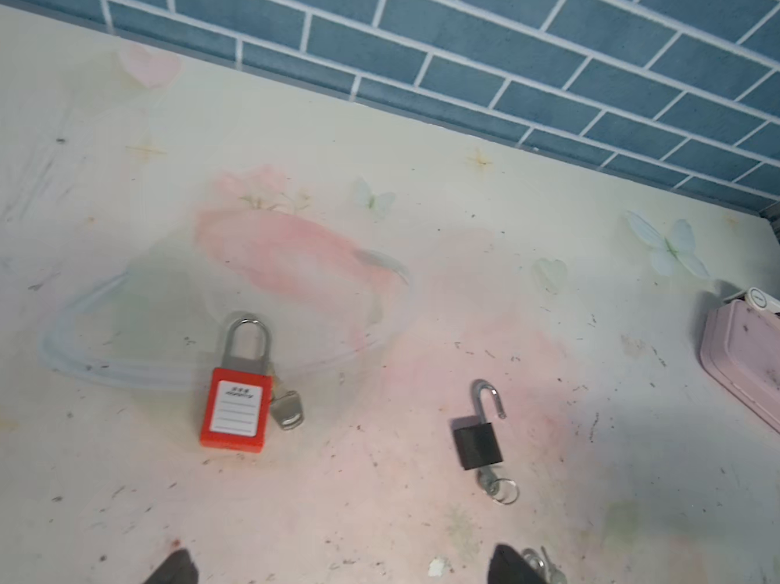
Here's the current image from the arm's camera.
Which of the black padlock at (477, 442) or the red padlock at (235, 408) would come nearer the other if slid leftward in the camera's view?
The black padlock

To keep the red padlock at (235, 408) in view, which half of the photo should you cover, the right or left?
Right

